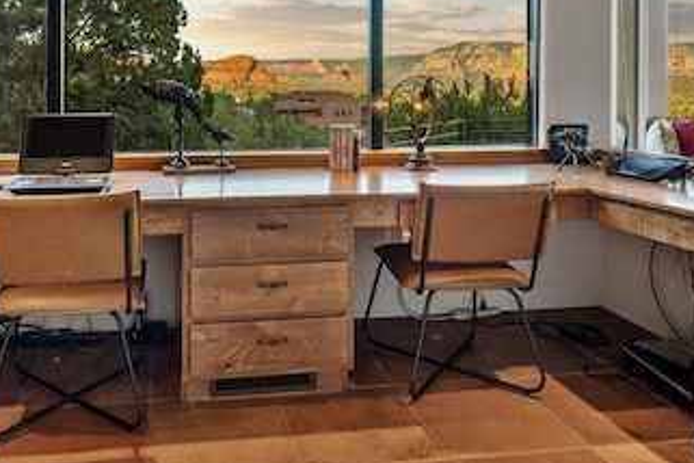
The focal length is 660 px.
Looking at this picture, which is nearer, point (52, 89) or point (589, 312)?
point (52, 89)

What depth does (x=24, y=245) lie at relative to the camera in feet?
6.13

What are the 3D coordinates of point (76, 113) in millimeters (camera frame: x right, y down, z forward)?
(-1166, -505, 2675)

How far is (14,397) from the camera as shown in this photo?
93.2 inches

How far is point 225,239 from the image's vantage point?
2.27m

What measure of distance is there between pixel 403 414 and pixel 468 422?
22 cm

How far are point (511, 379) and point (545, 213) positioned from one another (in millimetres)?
736

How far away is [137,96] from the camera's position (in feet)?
9.86

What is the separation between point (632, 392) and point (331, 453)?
4.16 ft

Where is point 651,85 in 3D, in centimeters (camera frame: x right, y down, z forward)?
(224, -111, 520)

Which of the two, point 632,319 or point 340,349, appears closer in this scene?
point 340,349

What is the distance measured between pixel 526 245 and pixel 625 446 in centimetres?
69

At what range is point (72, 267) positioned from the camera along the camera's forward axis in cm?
194

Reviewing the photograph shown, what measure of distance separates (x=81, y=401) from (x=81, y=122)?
3.52ft

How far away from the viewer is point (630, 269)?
343cm

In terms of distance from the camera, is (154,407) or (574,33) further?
(574,33)

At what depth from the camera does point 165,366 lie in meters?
2.70

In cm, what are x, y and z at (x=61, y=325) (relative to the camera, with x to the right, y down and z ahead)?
(-129, 42, 288)

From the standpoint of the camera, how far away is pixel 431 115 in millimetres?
3183

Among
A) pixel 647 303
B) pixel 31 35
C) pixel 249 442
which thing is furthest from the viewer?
pixel 647 303

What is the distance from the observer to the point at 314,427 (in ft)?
7.53

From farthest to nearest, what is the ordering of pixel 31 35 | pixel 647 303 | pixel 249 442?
1. pixel 647 303
2. pixel 31 35
3. pixel 249 442

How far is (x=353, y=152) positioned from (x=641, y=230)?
1172 mm
